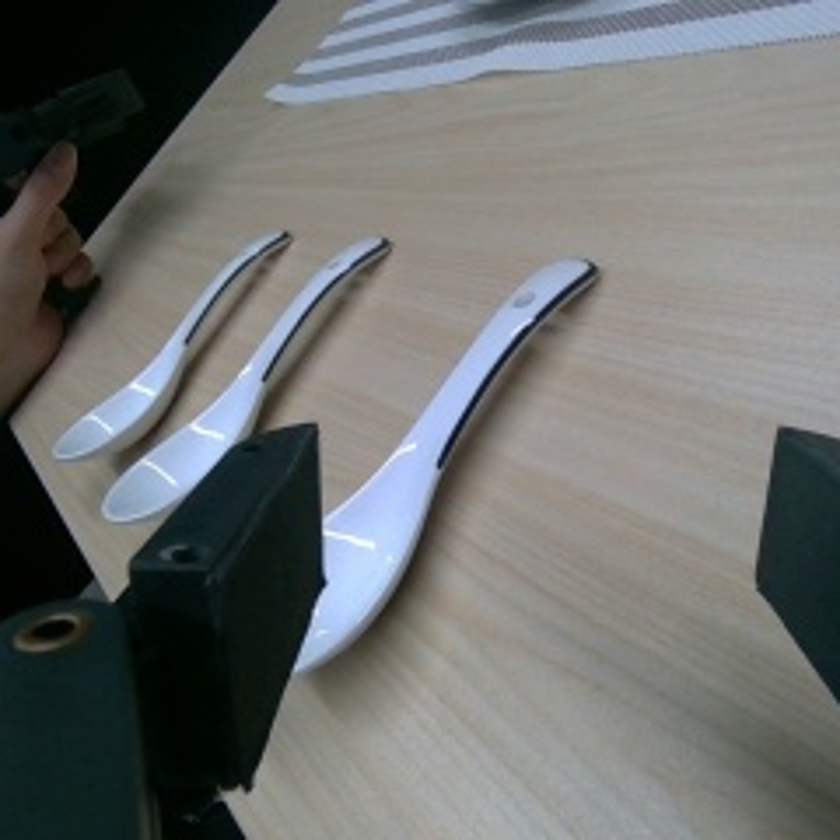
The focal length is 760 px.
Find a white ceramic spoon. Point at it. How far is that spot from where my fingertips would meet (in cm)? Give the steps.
Where the fingertips would meet: pixel (527, 464), depth ≈ 11.2 cm
White ceramic spoon: pixel (173, 467), depth ≈ 25.6 cm
Ahead = object depth - fingertip depth = 25.6 - 11.2 = 14.4 cm
Right of the fingertips ≈ -10.8 cm
Down from the fingertips ≈ 1.0 cm
Total distance = √(ahead² + right² + down²) = √(14.4² + (-10.8)² + 1.0²) = 18.0 cm
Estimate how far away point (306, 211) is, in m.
0.35
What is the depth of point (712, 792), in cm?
11.9
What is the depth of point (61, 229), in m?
0.47
